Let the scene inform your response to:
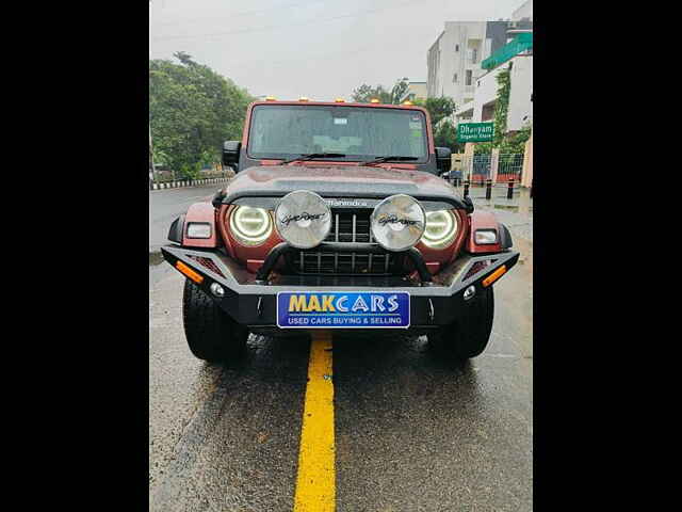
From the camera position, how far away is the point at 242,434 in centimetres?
202

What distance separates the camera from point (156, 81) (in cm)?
2734

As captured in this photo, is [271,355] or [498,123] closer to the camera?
[271,355]

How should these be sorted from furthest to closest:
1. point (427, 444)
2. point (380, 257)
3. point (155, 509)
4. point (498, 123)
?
1. point (498, 123)
2. point (380, 257)
3. point (427, 444)
4. point (155, 509)

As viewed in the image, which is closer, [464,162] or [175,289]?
[175,289]

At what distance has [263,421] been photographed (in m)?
2.13

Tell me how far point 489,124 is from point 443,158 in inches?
520

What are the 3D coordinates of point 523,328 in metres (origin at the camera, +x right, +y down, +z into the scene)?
(1.61, 0.64, 3.65)

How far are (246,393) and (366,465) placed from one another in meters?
0.90

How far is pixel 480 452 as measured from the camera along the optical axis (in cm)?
192

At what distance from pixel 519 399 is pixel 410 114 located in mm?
2341

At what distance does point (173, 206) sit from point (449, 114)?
25773 mm

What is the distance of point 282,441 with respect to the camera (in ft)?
6.46

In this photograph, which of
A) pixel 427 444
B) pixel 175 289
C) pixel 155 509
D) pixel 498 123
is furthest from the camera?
pixel 498 123

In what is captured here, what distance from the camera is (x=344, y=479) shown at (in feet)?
5.61

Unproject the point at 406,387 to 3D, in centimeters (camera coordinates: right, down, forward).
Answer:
(39, 79, 248)

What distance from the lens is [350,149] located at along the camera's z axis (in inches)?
131

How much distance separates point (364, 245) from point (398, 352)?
1061mm

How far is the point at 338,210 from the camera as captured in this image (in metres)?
2.27

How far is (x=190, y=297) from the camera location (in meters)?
2.44

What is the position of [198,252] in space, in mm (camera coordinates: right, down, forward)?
(-765, -20, 2221)

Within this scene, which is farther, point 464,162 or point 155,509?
point 464,162

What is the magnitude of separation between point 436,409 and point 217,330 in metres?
1.34
